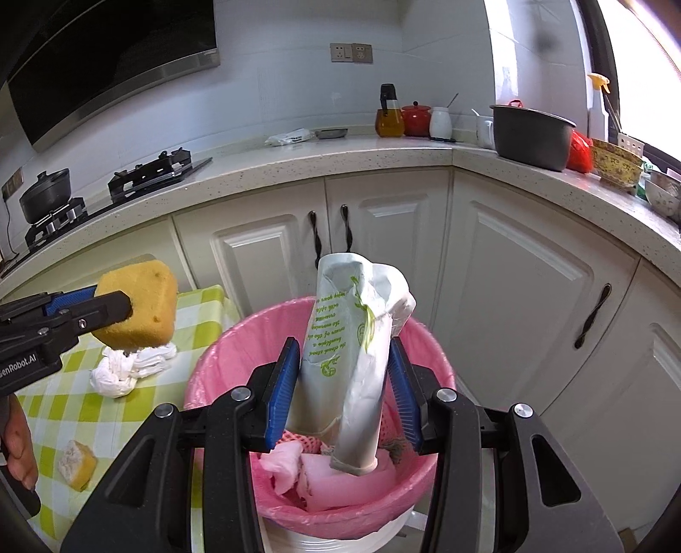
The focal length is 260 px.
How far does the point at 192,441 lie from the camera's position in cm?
6.1

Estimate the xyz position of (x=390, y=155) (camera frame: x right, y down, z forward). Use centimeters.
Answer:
(9.1, -23.5, 44.6)

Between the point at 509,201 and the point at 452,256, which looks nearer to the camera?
the point at 509,201

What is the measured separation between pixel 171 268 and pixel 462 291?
67.5 cm

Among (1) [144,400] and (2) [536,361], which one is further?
(2) [536,361]

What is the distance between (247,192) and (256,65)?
70.3 centimetres

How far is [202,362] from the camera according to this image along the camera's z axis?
0.224m

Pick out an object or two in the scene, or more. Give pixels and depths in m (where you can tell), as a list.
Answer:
- wadded white tissue (128,368): 0.253 m
- pink-lined trash bin (221,353): 0.246 m
- small yellow-and-white scrap (77,466)
- crumpled paper wrapper (356,340): 0.099 m

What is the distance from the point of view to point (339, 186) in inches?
18.94

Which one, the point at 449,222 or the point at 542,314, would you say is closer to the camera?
the point at 542,314

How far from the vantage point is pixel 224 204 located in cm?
42.4

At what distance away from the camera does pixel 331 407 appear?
98 millimetres

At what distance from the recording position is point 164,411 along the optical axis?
6.2cm

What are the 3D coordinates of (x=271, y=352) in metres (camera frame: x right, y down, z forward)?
(-0.088, 0.089, 0.309)

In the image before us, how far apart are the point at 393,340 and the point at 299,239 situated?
43.4 cm

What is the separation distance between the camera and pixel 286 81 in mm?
757

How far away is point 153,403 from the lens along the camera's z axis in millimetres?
250

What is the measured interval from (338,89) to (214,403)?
3.599ft
